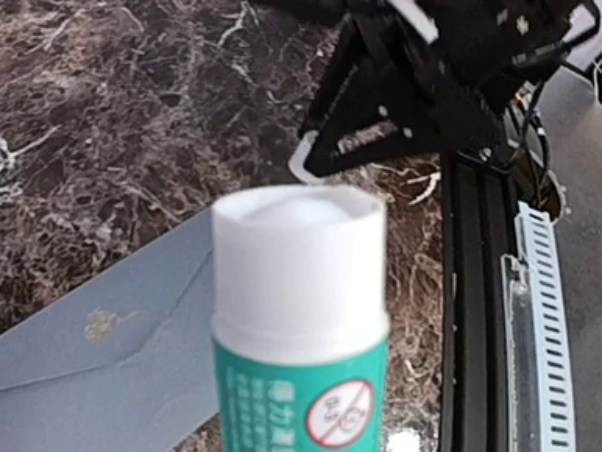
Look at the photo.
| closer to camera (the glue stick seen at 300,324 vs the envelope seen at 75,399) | The glue stick. |
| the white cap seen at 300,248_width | 2 cm. |
